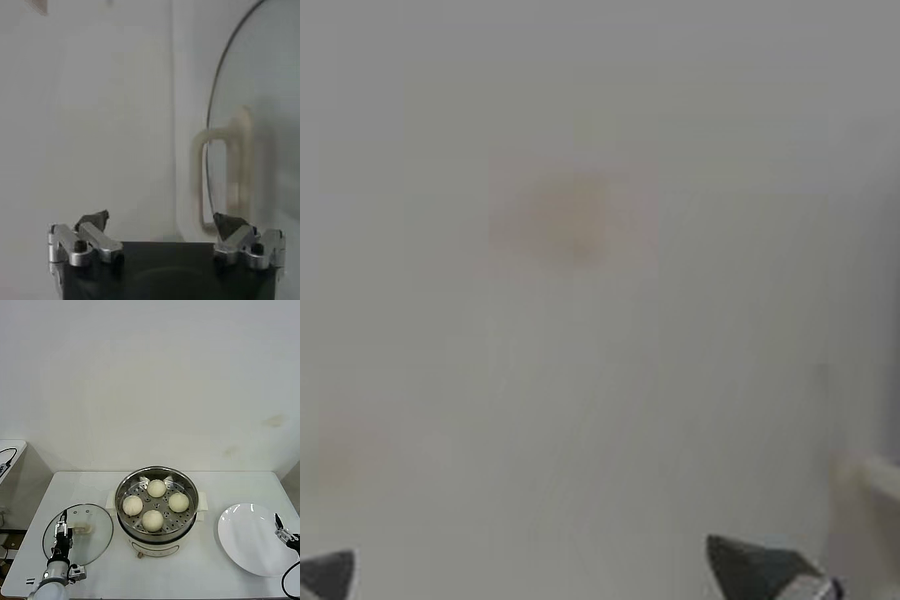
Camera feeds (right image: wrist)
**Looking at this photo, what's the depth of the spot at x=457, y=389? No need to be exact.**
24 inches

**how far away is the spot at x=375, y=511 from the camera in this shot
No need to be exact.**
24 inches

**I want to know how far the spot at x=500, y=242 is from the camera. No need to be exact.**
24 inches

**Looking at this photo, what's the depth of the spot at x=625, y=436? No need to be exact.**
25 inches

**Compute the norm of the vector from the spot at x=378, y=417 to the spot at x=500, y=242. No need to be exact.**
6 inches

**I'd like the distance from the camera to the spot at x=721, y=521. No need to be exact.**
26 inches

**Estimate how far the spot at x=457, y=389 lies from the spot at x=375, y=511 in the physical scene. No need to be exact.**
4 inches

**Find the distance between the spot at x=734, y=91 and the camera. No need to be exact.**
25 inches

